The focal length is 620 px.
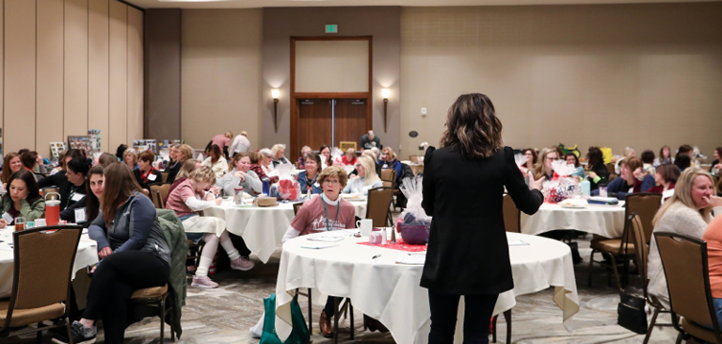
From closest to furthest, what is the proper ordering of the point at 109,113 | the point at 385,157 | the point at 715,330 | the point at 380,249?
the point at 715,330 < the point at 380,249 < the point at 385,157 < the point at 109,113

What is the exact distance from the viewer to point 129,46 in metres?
15.4

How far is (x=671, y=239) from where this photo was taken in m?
3.08

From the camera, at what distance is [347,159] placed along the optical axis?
10688 mm

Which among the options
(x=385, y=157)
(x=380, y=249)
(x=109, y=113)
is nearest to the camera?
(x=380, y=249)

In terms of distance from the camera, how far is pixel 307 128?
1644 cm

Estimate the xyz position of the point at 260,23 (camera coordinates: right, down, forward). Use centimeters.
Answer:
(-261, -385, 1606)

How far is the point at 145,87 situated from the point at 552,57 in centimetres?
1055

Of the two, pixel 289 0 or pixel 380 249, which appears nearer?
pixel 380 249

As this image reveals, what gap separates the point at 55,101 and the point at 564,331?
11.8 m

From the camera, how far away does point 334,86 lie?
1600cm

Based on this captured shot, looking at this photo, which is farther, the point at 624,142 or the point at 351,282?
the point at 624,142

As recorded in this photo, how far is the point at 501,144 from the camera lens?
250cm

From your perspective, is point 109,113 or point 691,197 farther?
point 109,113

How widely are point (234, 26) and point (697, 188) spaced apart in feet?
46.1

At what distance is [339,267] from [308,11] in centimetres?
1334

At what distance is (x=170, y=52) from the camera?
16062mm

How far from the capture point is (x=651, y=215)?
218 inches

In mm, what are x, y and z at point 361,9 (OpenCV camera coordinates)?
(0, -4082, 15633)

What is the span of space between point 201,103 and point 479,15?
7551 mm

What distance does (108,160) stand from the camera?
662 cm

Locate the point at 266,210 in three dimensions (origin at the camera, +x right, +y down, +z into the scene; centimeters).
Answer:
(-90, 37, 591)

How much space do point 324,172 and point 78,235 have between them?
184 cm
